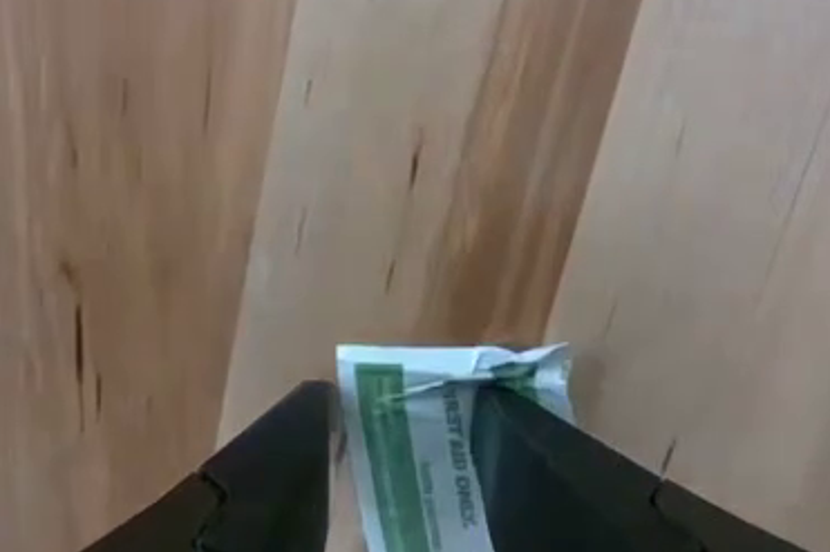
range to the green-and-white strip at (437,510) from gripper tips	14 millimetres.
